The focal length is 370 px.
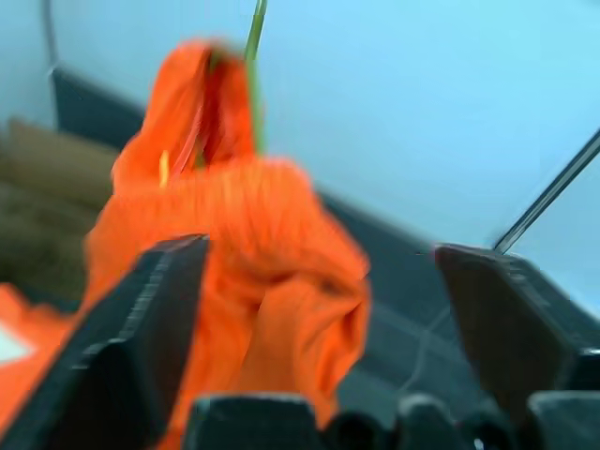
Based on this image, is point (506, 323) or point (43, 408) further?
point (506, 323)

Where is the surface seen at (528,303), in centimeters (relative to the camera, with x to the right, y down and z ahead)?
(4.3, 1.5, 6.8)

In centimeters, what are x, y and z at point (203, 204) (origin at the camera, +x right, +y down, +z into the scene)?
(-3.2, -0.7, 12.8)

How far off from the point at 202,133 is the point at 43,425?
127 mm

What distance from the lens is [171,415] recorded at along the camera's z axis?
73mm

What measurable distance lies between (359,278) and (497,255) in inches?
1.87

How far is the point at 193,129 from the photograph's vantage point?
154mm

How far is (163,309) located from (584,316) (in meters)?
0.076

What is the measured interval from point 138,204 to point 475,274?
0.110 meters

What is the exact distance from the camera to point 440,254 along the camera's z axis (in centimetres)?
10.2

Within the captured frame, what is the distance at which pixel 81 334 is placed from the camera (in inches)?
2.40

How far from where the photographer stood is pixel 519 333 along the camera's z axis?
6.9cm

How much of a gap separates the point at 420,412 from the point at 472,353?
0.032m

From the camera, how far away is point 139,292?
0.069 metres

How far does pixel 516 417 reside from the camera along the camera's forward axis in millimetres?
68

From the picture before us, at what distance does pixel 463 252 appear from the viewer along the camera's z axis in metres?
0.091

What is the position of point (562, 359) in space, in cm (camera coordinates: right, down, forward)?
(4.4, 2.3, 6.0)

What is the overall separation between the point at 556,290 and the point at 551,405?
0.94 inches

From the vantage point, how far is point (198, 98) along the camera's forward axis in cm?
15.3

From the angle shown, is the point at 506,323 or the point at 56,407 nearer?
the point at 56,407
